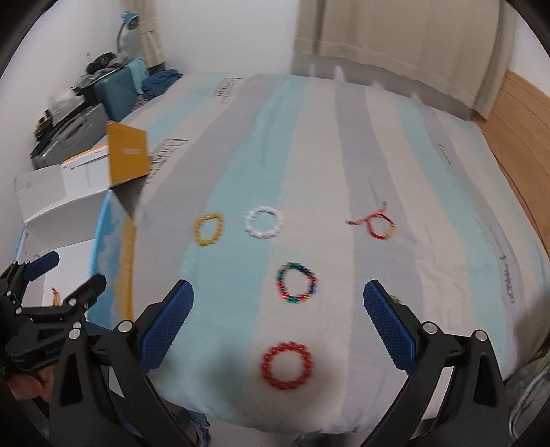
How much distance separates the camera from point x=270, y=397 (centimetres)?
approx. 22.1 cm
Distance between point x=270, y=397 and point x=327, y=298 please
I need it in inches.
approx. 7.0 in
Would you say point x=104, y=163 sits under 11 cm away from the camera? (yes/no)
no
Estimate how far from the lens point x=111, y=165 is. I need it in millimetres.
approx. 275 mm
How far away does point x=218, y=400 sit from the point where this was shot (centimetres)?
approx. 21.3 cm
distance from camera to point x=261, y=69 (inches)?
approx. 38.0 in
